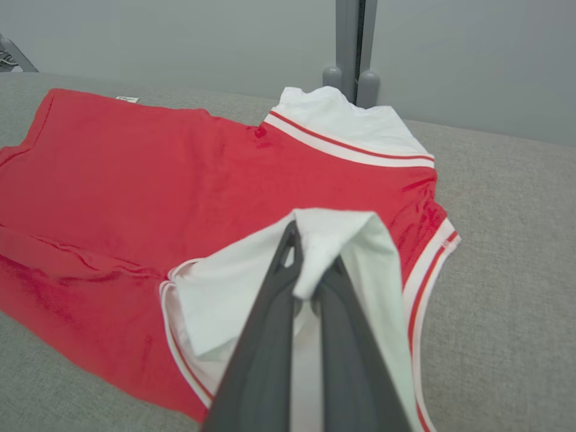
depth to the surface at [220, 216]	9.3 inches.
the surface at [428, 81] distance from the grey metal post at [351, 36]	6.1 inches.
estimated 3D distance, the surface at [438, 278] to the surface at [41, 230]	12.3 inches.
